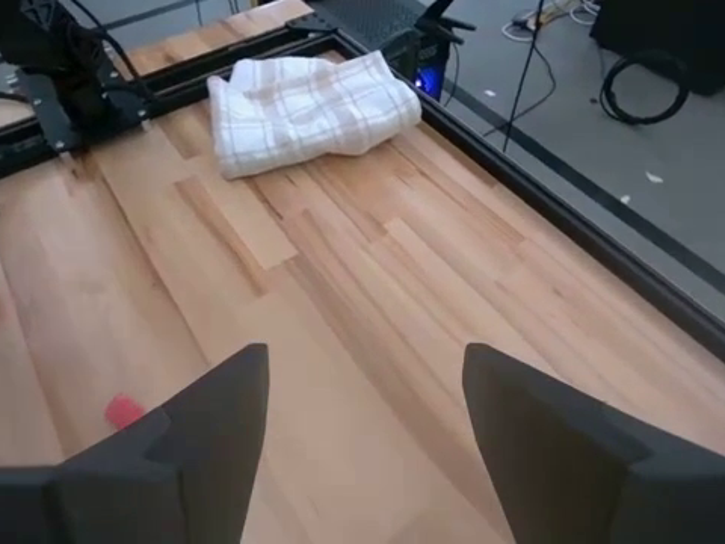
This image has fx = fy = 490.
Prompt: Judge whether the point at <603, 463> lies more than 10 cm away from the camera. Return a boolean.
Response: False

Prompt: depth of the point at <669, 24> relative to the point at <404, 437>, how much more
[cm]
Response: The point at <669, 24> is 168.2 cm farther back.

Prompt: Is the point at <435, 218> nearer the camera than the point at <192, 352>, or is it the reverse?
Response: That's the point at <192, 352>.

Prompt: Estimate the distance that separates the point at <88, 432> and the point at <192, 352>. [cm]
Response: Looks like 10.8 cm.

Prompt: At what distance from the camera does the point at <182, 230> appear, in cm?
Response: Its depth is about 53.1 cm.

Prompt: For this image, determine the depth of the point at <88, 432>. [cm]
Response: Depth: 39.6 cm.

